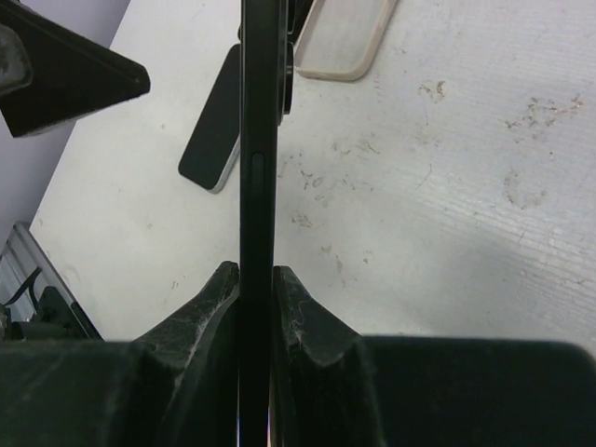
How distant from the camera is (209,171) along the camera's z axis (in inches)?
15.35

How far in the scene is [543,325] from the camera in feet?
0.738

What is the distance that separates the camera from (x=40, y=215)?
601 millimetres

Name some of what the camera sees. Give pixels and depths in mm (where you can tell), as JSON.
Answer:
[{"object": "clear case", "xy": [342, 37]}, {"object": "phone", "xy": [260, 140], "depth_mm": 84}]

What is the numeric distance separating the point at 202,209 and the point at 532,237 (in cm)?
27.5

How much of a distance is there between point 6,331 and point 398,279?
0.397m

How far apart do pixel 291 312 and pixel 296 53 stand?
32.5cm

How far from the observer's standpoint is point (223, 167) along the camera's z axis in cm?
38.1

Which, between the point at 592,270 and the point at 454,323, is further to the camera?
the point at 454,323

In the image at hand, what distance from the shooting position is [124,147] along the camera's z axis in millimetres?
501

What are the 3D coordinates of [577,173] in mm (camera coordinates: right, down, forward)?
(153, -27, 233)

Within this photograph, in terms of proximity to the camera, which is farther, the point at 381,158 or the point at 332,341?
the point at 381,158

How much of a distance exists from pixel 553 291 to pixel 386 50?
20.6 cm

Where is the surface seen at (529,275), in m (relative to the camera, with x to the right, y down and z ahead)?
(0.128, 0.029, 0.234)

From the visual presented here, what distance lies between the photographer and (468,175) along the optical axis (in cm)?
26.4

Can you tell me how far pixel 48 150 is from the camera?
0.626 meters

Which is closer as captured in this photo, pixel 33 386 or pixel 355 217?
pixel 33 386

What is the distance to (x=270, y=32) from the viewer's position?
0.255 ft
